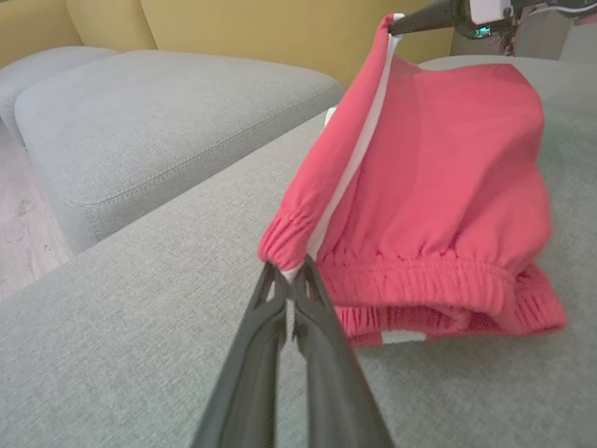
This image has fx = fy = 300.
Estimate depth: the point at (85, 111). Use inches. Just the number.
23.2

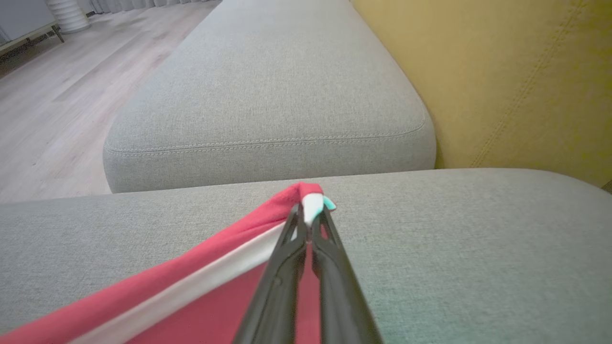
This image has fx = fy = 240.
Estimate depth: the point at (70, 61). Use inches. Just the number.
61.6

